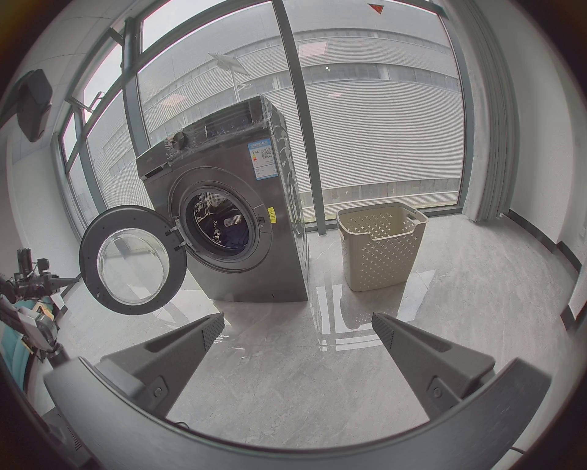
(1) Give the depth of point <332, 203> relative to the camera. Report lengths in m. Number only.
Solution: 1.290
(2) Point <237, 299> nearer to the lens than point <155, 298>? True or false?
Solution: False.
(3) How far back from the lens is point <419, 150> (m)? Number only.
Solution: 0.976
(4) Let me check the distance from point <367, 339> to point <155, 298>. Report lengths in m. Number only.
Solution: 0.891
